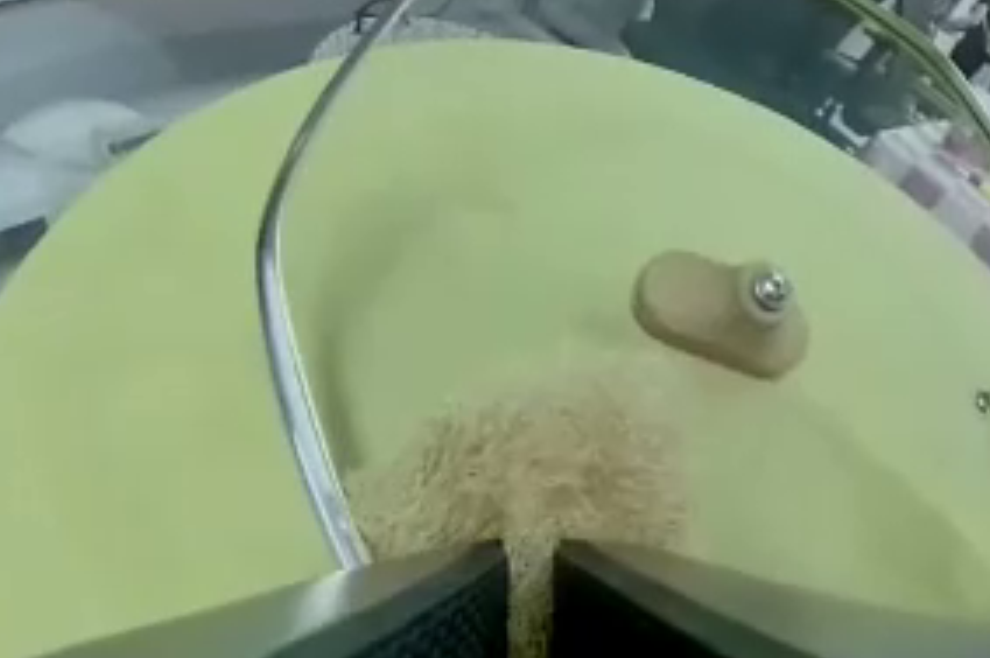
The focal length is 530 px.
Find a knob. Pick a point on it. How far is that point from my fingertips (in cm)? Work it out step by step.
Where the fingertips would meet: pixel (558, 527), depth ≈ 11.0 cm
Knob: pixel (725, 313), depth ≈ 18.3 cm
Forward = object depth − fingertip depth = 18.3 − 11.0 = 7.3 cm
Right of the fingertips ≈ 6.6 cm
Down from the fingertips ≈ -4.3 cm
Total distance = √(forward² + right² + down²) = √(7.3² + 6.6² + (-4.3)²) = 10.7 cm
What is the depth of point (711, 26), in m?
1.645
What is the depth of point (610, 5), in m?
2.237
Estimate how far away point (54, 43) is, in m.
1.027
